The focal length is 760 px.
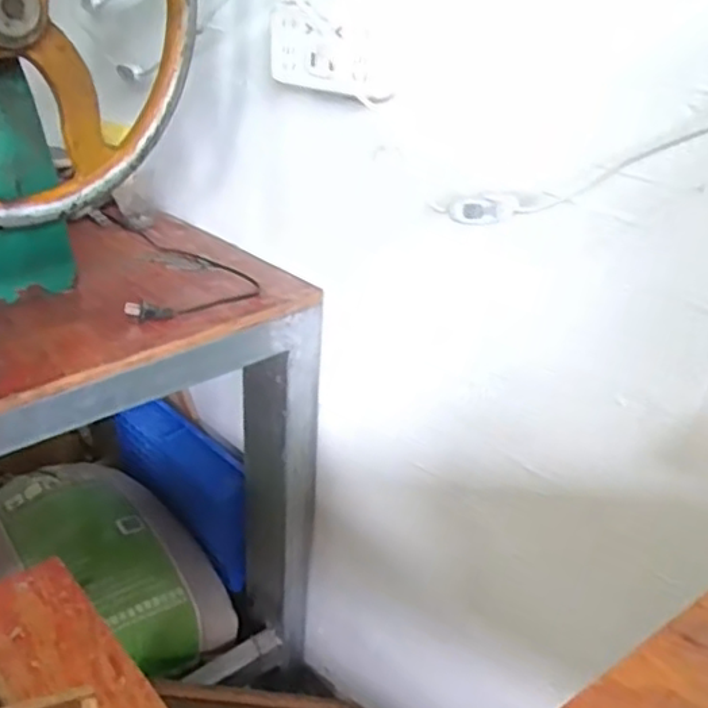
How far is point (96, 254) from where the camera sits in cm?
101.5

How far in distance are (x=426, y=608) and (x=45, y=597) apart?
504 millimetres

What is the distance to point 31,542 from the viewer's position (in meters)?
1.08

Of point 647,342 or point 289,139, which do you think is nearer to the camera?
point 647,342

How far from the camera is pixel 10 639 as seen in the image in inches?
26.66

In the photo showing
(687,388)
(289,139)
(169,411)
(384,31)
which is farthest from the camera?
(169,411)

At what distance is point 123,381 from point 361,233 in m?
0.31

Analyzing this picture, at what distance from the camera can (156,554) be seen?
116.2 centimetres

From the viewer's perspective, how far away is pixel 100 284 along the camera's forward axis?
0.92 m

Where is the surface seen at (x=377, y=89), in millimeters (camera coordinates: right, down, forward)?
(17, -247, 741)

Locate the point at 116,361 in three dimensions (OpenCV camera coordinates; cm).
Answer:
(-24.5, 0.8, 75.0)

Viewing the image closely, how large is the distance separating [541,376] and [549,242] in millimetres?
130

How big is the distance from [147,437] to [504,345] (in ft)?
2.37

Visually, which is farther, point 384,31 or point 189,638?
point 189,638

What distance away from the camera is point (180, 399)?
4.124 ft

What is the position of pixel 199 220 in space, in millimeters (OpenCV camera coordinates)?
(-227, -190, 1078)

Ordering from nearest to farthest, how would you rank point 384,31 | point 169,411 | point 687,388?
point 687,388 → point 384,31 → point 169,411

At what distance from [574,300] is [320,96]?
33.9 cm

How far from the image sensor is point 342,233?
87.7 cm

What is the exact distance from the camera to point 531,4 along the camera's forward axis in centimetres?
73.3

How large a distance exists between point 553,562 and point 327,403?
332 millimetres

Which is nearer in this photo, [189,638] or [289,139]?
[289,139]

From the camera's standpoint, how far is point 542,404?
743 millimetres
